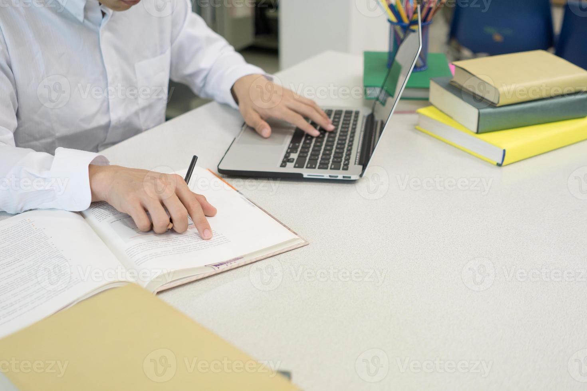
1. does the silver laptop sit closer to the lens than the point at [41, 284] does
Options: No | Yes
No
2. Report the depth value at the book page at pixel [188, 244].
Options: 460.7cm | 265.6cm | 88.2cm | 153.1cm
88.2cm
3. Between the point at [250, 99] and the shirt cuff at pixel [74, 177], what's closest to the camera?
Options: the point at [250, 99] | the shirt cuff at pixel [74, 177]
the shirt cuff at pixel [74, 177]
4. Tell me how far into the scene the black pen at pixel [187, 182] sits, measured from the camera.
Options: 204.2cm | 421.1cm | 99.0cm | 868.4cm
99.0cm
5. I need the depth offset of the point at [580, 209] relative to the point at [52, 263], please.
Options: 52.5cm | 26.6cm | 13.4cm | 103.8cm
13.4cm
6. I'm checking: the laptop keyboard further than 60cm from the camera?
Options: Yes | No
Yes
